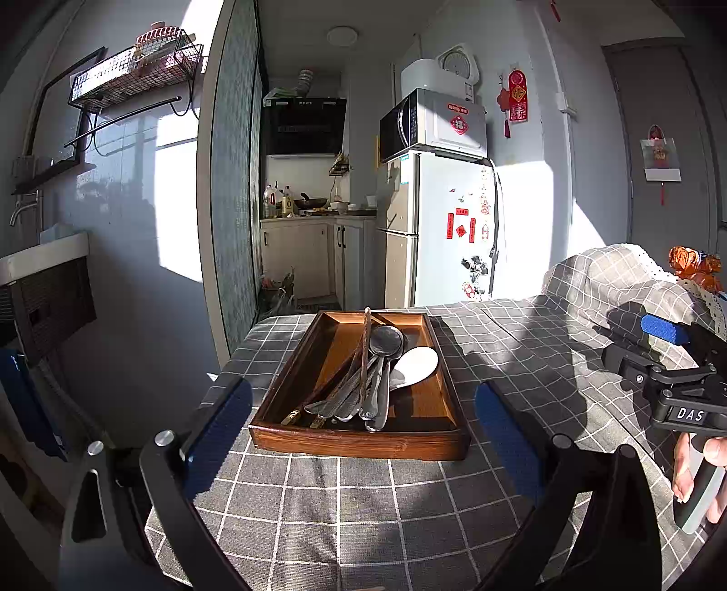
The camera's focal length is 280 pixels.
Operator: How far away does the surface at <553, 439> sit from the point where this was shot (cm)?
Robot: 6 cm.
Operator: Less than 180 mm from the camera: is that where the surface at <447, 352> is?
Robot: No.
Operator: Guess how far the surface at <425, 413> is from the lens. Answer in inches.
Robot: 9 in.
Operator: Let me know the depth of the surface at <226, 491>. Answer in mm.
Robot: 155 mm.
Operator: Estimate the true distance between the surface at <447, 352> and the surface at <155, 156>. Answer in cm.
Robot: 77 cm.
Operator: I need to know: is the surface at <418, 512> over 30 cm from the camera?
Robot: No.
